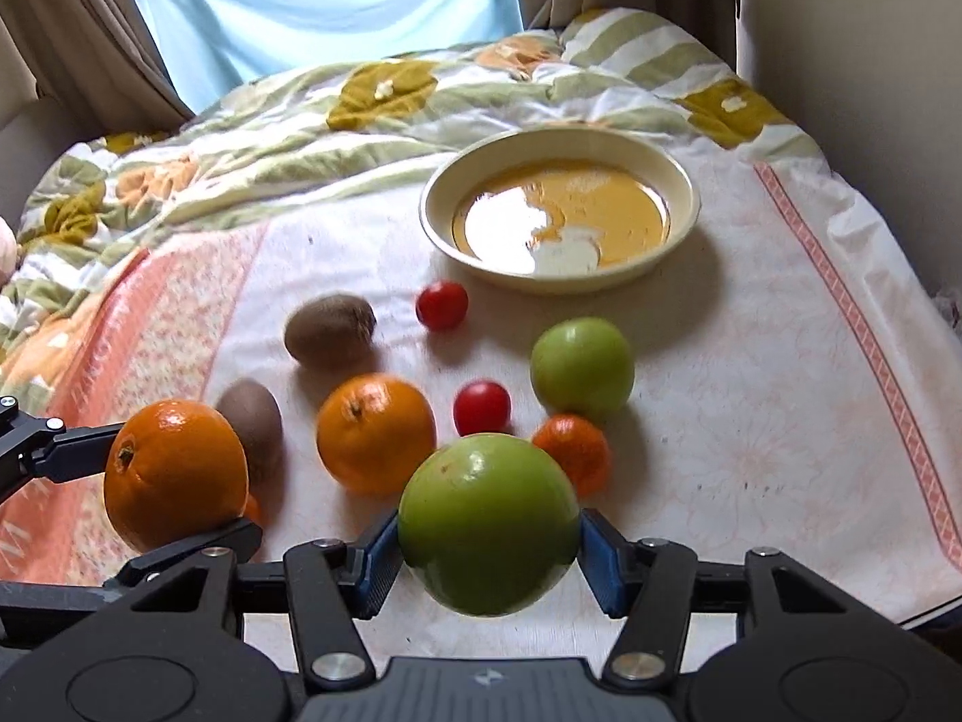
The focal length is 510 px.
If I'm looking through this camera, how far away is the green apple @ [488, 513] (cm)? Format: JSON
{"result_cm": 11.5}
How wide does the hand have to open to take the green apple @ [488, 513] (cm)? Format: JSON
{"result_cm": 4.5}
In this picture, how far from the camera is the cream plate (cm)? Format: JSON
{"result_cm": 39.3}
